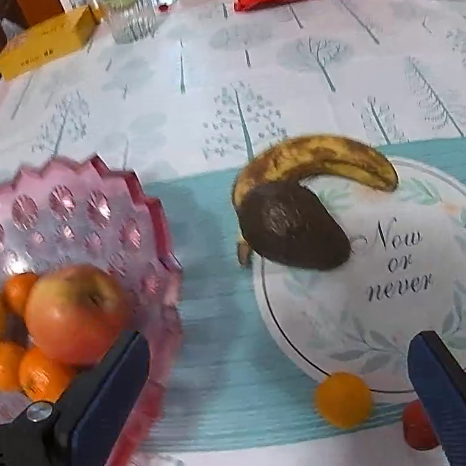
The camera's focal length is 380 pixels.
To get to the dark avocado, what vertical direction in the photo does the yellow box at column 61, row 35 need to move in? Down.
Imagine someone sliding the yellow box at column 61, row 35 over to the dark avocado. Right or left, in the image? Right.
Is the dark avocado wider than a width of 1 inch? Yep.
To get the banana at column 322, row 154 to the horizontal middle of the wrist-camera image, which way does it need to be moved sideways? Left.
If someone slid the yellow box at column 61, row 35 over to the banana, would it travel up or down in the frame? Down.
